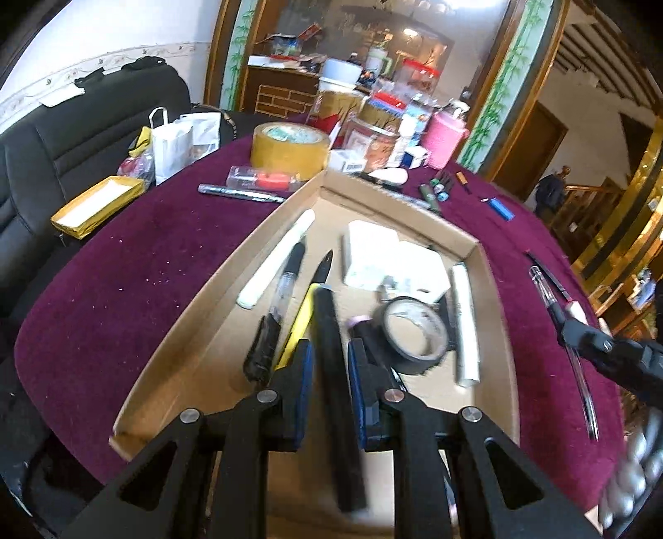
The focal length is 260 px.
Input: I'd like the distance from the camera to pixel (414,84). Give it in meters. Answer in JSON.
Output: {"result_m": 0.391}
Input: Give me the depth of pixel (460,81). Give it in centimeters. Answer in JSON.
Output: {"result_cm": 92.8}
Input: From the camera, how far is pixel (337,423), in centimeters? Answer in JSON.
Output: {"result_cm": 11.6}
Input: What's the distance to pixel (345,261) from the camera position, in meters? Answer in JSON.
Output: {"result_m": 0.209}
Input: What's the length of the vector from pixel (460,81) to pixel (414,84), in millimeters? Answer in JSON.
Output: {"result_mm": 1010}
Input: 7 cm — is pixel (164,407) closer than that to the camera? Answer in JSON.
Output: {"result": false}
